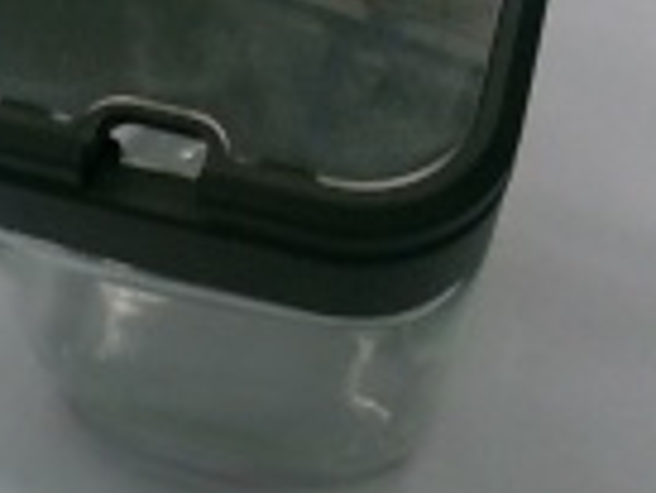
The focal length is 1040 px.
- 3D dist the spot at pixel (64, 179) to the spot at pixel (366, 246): 1.3 inches
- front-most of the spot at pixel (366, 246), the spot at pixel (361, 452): The spot at pixel (366, 246)
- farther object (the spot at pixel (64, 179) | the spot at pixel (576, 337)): The spot at pixel (576, 337)
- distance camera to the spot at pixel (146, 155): 4.5 inches
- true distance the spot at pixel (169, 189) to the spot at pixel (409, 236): 1.0 inches
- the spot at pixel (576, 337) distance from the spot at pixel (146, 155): 4.1 inches
